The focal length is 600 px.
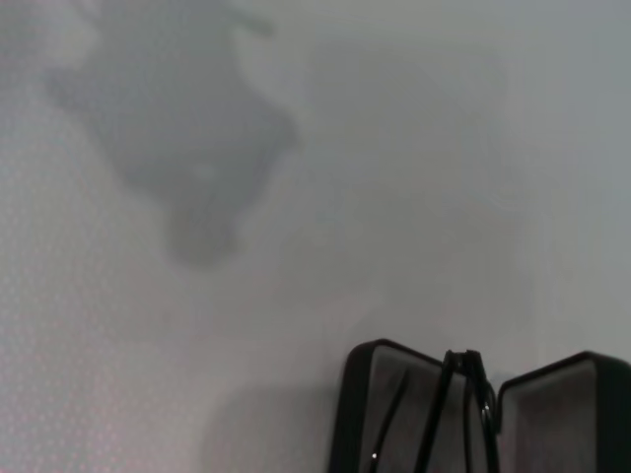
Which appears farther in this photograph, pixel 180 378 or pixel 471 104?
pixel 471 104

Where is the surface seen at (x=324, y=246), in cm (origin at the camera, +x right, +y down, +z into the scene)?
(0.1, 0.3, 22.8)

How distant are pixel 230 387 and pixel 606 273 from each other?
0.19 meters

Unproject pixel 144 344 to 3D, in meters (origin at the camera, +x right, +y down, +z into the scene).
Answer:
(-0.057, 0.034, 0.191)

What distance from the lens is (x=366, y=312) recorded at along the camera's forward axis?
227mm

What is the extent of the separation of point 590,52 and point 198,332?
0.885 ft

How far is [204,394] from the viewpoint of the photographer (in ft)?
0.64

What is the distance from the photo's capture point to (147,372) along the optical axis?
18.9cm

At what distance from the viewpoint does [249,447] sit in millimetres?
195

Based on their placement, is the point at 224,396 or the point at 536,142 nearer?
the point at 224,396

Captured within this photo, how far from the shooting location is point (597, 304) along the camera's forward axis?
28.0cm

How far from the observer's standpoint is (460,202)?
263 mm

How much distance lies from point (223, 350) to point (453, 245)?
11.0 centimetres

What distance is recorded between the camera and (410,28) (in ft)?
0.92

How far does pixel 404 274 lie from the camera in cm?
24.0

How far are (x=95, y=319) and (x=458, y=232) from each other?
0.494 feet

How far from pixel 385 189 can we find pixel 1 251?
5.57 inches

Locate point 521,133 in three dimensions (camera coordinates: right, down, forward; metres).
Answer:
(0.097, -0.051, 0.293)

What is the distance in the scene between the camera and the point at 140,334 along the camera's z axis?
0.628 ft

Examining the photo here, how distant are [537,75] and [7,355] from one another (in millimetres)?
269
